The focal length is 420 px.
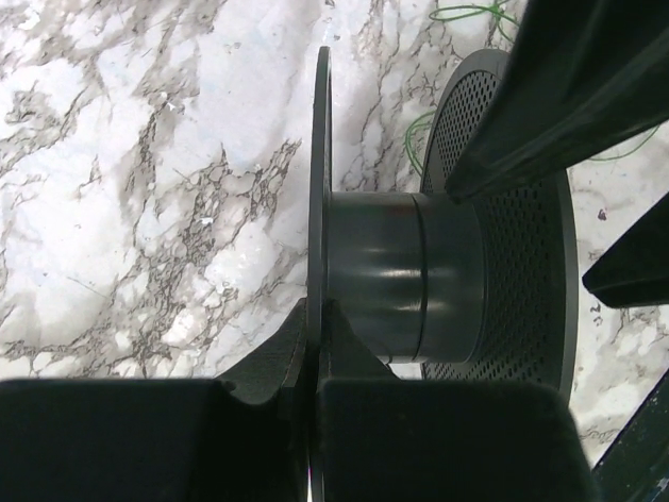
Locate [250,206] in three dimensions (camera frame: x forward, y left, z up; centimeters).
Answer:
(31.8, 6.4, 3.3)

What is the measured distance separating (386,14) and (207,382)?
340mm

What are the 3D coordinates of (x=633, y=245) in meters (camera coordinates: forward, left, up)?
(0.121, -0.088, 0.002)

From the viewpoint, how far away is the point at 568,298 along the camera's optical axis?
116mm

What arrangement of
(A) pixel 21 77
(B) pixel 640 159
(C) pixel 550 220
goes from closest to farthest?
(C) pixel 550 220, (A) pixel 21 77, (B) pixel 640 159

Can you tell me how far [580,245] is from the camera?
1.134 feet

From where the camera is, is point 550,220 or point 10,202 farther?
point 10,202

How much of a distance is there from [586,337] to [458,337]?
0.833 ft

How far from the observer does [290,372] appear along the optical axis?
0.08m

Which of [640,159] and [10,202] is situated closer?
[10,202]

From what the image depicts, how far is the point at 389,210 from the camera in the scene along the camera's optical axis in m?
0.18

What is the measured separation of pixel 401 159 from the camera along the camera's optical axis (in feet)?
1.07

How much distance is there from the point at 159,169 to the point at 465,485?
0.32 meters

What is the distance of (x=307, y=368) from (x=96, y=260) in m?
0.29

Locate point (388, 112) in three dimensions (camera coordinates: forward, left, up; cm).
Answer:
(32.0, -4.2, 10.7)

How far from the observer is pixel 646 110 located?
65 millimetres

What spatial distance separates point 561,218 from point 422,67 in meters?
0.24

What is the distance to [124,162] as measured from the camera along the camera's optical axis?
30.7 cm

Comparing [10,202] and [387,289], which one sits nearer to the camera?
[387,289]

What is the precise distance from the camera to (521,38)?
3.45 inches

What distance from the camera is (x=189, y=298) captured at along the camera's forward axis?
321 mm

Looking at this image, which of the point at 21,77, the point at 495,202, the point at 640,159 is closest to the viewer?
the point at 495,202

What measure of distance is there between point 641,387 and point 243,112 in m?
0.41
